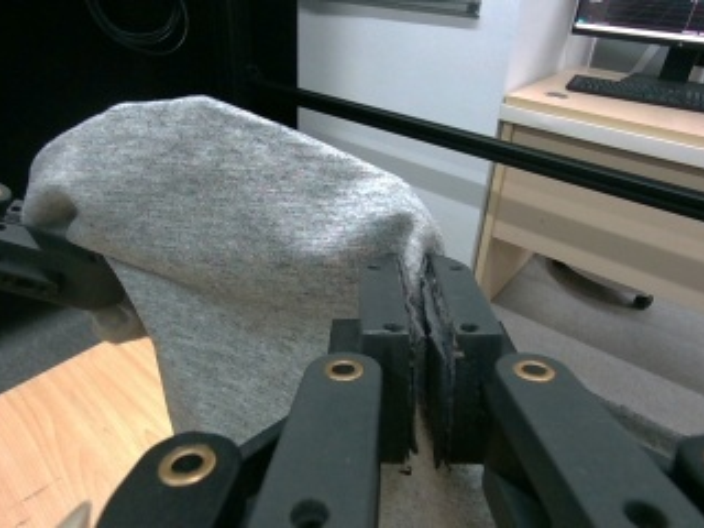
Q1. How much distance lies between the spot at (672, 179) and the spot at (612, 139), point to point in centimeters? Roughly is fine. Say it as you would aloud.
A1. Sixteen centimetres.

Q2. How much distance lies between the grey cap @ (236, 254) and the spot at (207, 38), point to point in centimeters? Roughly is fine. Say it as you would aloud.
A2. One hundred forty-eight centimetres.

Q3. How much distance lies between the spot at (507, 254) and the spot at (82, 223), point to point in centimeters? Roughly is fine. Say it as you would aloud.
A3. One hundred fifty-nine centimetres.

